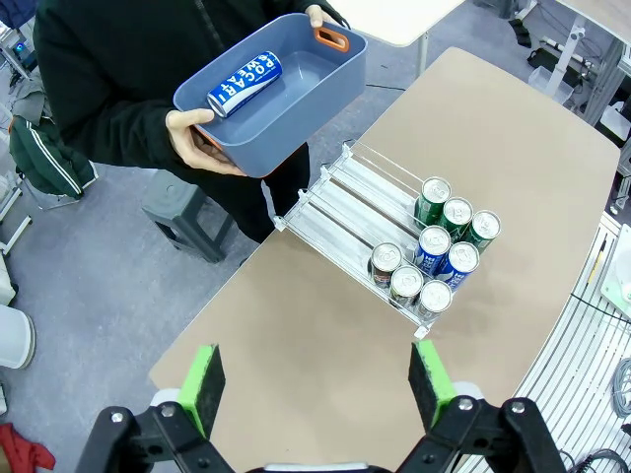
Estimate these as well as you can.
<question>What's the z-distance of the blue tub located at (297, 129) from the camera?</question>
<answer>Approximately 499 millimeters.</answer>
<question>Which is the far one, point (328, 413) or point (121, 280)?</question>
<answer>Point (121, 280).</answer>
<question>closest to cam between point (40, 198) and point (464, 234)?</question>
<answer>Point (464, 234).</answer>
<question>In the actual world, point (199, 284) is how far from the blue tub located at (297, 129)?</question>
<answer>Approximately 1379 millimeters.</answer>
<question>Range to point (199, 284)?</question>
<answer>Approximately 1699 millimeters.</answer>
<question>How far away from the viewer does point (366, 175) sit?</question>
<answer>Approximately 767 millimeters.</answer>
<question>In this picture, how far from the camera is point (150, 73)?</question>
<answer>Approximately 527 millimeters.</answer>
